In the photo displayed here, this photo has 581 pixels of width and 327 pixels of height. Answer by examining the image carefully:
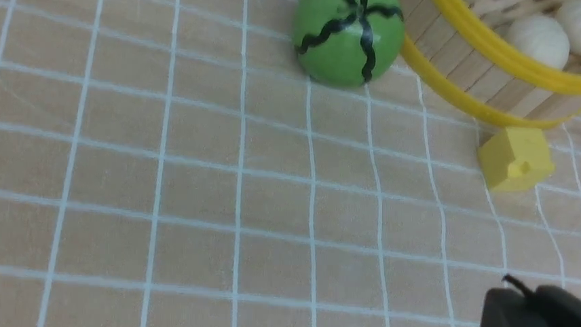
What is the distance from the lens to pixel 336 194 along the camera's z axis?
0.395 metres

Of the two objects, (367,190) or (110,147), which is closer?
(110,147)

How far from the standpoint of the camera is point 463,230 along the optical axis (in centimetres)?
42.3

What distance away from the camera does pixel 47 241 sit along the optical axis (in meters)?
0.311

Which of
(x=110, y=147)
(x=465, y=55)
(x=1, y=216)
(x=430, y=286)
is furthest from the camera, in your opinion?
(x=465, y=55)

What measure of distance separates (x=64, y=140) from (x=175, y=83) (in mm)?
80

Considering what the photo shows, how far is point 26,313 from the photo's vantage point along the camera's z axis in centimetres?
29.1

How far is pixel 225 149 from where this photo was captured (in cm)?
37.9

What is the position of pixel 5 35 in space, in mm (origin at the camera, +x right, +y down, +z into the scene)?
(-165, -74, 357)

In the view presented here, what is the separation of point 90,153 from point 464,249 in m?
0.249

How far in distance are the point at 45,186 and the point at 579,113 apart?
444 mm

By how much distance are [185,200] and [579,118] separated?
368 millimetres

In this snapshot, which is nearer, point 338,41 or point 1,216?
point 1,216

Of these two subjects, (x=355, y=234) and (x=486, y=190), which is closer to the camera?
(x=355, y=234)

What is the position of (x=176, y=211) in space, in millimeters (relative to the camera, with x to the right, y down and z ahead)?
(-65, 27, 346)

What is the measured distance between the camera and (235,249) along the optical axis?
349mm

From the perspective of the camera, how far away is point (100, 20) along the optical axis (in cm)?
38.8

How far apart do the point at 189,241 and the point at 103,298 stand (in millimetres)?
56

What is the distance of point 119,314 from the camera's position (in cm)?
30.8

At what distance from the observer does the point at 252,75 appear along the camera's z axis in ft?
1.364

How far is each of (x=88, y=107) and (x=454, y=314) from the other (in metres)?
0.257

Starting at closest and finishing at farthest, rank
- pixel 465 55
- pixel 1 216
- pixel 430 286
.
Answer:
pixel 1 216, pixel 430 286, pixel 465 55

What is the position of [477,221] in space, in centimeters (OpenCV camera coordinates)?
(13.2, 4.1, 43.2)
